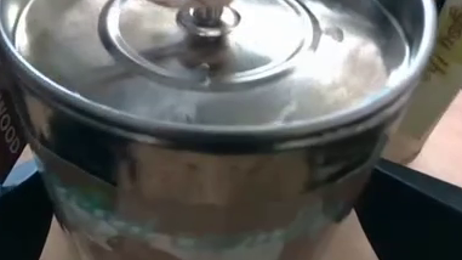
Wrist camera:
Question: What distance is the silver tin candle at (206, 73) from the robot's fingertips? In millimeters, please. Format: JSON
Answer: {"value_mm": 50}

